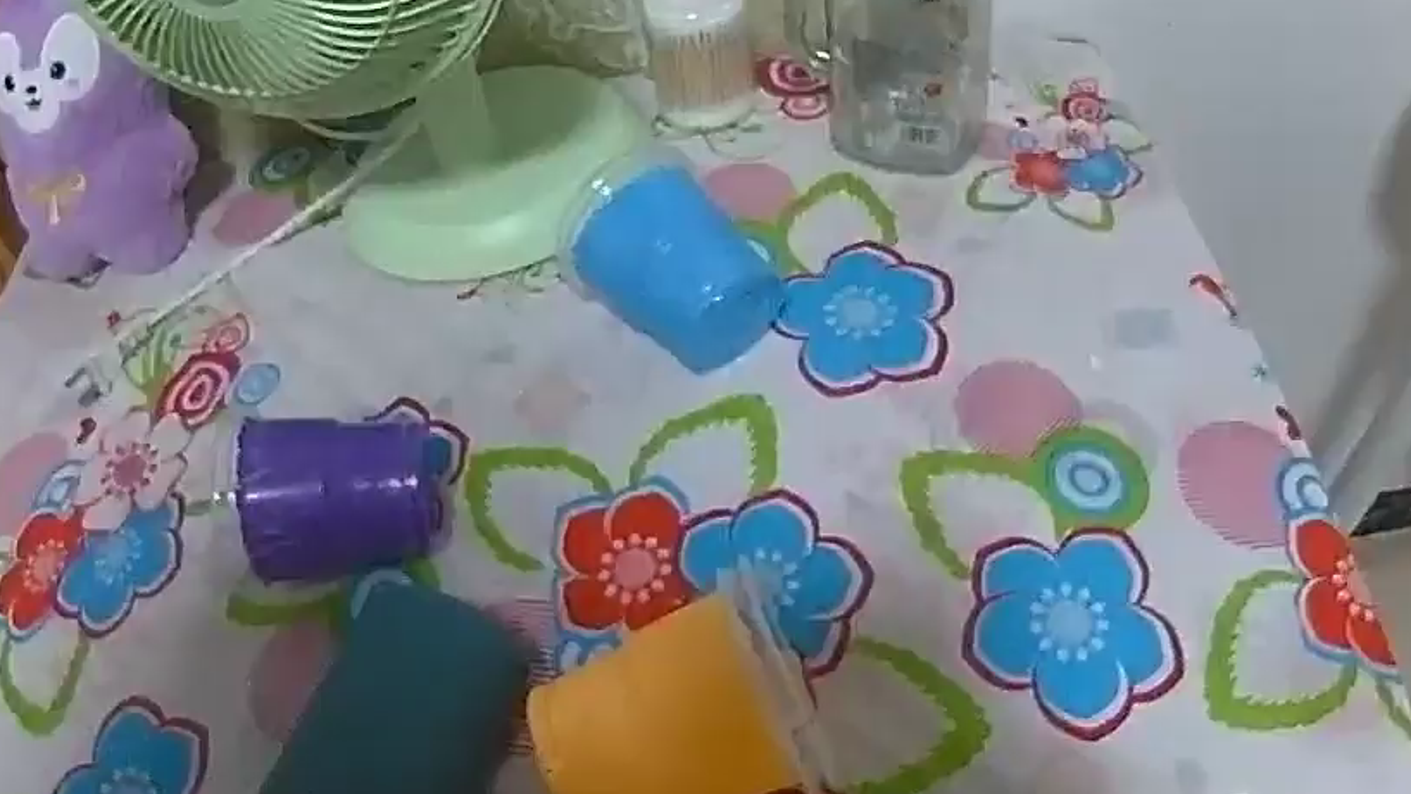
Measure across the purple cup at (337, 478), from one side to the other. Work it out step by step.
Actual size ≈ 6.0 cm
Edge pixels: (337, 420), (339, 578)
Size in the image = sqrt((339 - 337)^2 + (578 - 420)^2) = 158 px
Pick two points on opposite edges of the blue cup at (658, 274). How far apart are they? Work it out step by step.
Actual size ≈ 6.1 cm
Edge pixels: (616, 313), (724, 215)
Size in the image = sqrt((724 - 616)^2 + (313 - 215)^2) = 146 px
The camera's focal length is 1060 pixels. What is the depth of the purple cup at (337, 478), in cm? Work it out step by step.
Distance = focal length * actual size / size in the image = 1060 * 6.0 / 158 = 40.3 cm
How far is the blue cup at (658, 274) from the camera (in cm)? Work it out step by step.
Distance = focal length * actual size / size in the image = 1060 * 6.1 / 146 = 44.3 cm
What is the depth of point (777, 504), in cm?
41.3
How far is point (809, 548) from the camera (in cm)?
40.1
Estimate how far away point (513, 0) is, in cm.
56.3
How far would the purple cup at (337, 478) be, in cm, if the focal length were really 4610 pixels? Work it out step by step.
Distance = focal length * actual size / size in the image = 4610 * 6.0 / 158 = 175.1 cm
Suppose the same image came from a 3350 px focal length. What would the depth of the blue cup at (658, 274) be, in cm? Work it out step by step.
Distance = focal length * actual size / size in the image = 3350 * 6.1 / 146 = 140.0 cm
